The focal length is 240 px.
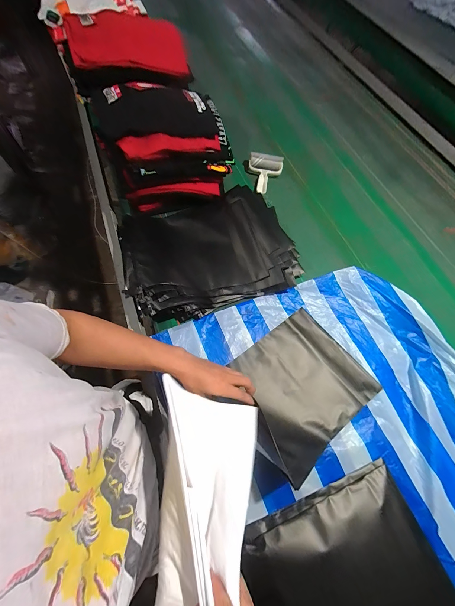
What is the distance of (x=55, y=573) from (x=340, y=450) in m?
0.500

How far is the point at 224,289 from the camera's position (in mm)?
633

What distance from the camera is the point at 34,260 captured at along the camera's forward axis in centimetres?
147.1

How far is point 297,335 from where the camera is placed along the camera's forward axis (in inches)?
24.35

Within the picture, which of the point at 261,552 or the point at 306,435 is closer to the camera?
the point at 261,552

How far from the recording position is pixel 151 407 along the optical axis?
50.9 cm

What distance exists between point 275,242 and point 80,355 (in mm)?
507

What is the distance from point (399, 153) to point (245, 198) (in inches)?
30.04

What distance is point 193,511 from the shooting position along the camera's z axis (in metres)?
0.272

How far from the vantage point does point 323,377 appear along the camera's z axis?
0.575 m

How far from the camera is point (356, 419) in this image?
0.542 meters

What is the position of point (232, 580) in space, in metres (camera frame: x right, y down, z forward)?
(0.005, 0.288, 0.254)

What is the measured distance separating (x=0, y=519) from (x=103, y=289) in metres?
1.499

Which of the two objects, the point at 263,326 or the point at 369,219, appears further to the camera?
the point at 369,219

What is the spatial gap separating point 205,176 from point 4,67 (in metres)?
2.341

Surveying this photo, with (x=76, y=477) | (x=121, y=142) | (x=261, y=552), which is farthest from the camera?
(x=121, y=142)

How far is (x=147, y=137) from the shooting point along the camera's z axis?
0.555 meters

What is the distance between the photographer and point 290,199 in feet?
3.066

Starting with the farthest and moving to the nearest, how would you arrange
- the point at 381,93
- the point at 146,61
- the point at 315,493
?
1. the point at 381,93
2. the point at 146,61
3. the point at 315,493

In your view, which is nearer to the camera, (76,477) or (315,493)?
(76,477)

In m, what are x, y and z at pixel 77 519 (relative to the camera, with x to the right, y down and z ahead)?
(-0.142, 0.205, 0.231)

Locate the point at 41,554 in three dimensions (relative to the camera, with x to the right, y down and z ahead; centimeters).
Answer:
(-14.2, 19.2, 18.6)

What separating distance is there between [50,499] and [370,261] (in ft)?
3.545
